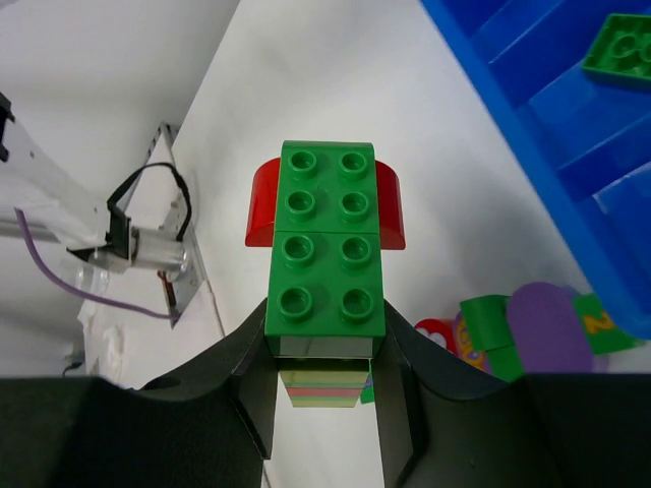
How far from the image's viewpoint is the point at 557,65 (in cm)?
25.7

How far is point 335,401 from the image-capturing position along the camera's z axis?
16.6 centimetres

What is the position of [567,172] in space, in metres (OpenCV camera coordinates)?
(0.120, -0.039, 0.203)

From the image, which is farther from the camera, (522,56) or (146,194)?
(146,194)

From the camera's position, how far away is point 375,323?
4.09 inches

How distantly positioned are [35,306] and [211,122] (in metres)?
0.879

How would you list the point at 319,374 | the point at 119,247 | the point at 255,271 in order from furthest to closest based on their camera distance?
the point at 119,247
the point at 255,271
the point at 319,374

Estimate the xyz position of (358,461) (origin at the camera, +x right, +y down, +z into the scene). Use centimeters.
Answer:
(2.2, 18.6, 34.9)

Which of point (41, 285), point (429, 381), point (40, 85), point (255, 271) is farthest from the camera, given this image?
point (41, 285)

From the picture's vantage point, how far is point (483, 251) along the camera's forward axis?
29.2 centimetres

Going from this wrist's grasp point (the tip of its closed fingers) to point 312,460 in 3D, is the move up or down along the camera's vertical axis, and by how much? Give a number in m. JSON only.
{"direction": "down", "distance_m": 0.185}

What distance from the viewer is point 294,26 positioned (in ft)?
1.709

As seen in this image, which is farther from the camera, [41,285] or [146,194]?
[41,285]

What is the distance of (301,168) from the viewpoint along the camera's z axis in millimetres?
133

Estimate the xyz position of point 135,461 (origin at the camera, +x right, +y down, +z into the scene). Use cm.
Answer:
(-2.1, 2.3, 4.2)

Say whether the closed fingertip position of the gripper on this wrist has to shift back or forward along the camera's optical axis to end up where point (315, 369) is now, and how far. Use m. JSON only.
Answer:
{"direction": "back", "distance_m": 0.026}

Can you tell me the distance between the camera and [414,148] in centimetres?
35.1

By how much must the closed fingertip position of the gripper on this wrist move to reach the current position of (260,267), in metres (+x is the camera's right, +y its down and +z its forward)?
(-0.087, 0.002, 0.350)

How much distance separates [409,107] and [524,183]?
134mm

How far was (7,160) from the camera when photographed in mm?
374

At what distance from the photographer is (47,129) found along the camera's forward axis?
0.772m

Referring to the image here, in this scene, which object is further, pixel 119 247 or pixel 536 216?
pixel 119 247

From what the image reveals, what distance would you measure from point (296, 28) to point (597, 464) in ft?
1.891

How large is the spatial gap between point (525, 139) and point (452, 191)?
0.399 ft

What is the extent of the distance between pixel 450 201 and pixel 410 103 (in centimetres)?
10.6

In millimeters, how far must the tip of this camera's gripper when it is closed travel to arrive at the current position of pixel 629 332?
119

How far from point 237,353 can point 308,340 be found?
20mm
